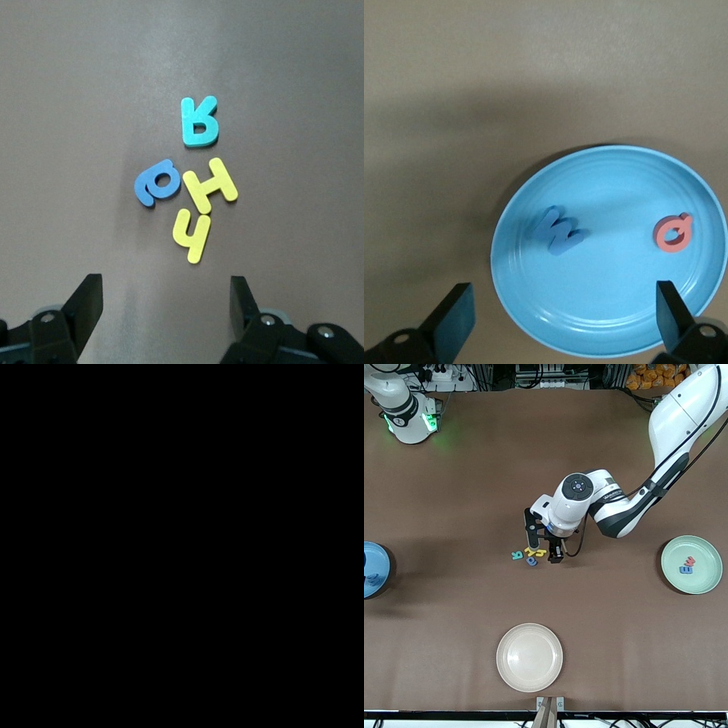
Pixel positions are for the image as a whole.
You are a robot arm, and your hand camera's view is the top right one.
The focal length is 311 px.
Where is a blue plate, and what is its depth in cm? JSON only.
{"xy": [609, 299], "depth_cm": 28.9}
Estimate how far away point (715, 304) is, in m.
0.309
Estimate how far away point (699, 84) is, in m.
0.246
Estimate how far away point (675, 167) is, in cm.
24.3
